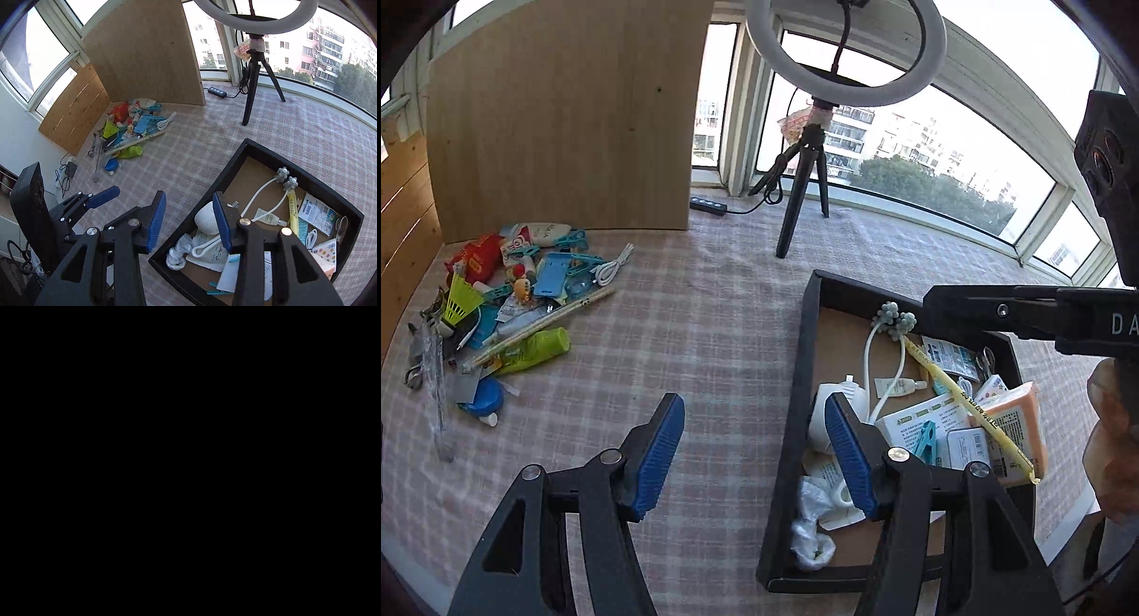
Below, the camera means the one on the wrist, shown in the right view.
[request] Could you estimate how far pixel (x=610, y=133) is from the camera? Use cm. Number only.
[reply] 29.1
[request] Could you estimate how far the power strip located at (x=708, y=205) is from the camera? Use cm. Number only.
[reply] 43.3
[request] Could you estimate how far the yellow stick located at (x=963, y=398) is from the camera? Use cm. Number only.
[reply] 24.9
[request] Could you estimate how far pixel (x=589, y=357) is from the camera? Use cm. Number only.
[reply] 27.0
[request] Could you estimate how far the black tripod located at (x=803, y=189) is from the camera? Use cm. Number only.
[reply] 36.2
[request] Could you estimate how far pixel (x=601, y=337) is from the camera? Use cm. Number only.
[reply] 28.6
